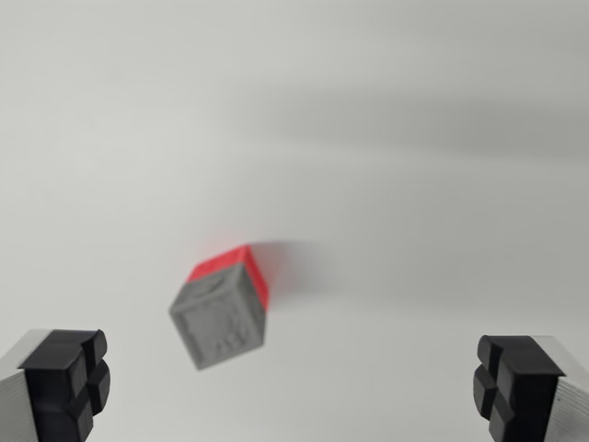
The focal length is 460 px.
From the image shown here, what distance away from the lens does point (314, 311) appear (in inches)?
18.02

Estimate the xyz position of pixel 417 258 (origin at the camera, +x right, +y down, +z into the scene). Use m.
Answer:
(0.111, 0.034, 0.447)

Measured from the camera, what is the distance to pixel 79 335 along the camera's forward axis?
103 millimetres

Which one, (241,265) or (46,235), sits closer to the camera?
(241,265)

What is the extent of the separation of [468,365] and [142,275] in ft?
1.10

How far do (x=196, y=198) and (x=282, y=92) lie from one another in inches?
4.89

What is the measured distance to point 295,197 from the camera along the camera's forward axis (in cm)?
43.2

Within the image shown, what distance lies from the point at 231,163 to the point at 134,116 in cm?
9.3

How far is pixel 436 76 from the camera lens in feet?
1.35

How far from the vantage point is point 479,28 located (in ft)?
1.32

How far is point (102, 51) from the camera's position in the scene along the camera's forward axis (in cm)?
40.0

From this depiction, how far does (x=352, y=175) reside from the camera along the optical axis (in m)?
0.43

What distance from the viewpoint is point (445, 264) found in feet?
1.47

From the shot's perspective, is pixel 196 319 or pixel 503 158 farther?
pixel 503 158

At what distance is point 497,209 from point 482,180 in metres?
0.03

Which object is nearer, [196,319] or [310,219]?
[196,319]

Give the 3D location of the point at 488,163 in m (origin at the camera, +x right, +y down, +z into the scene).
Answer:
(0.170, -0.054, 0.428)

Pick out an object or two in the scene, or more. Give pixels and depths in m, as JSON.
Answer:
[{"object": "red cube", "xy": [241, 268], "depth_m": 0.379}, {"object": "grey cube", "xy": [219, 324], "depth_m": 0.346}]
